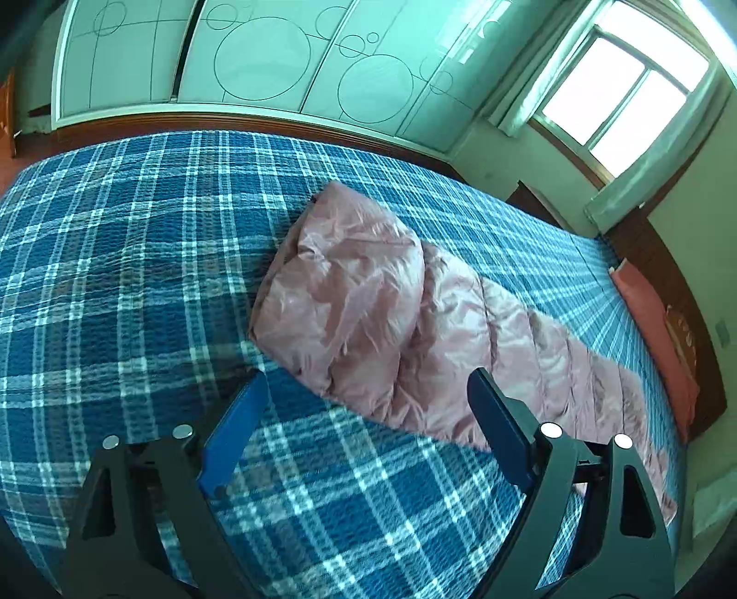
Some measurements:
Q1. What depth would a depth sensor at the camera report for the spot at (297, 308)? Roughly is fine. Tell me briefly.
A1. The depth is 12 cm.

Q2. Is the spot at (262, 478) less than 20 cm from the camera? Yes or no?
A2. yes

Q3. Which is more close to camera, the spot at (365, 327) or the spot at (251, 510)? Tell me briefly.
A3. The spot at (251, 510) is the nearer one.

Q4. Distance, the spot at (251, 510) to the spot at (466, 309)? Roughly is fine. Tell me briefly.
A4. About 17 cm, straight-line.

Q5. The spot at (396, 396) is less than 30 cm from camera, true? Yes or no?
A5. yes

Q6. Find the depth of the spot at (344, 436). Roughly is fine. Tell me briefly.
A6. 12 cm from the camera.

Q7. The spot at (466, 309) is how far from the camera? Roughly is fine. Tell me briefly.
A7. It's about 18 cm away.

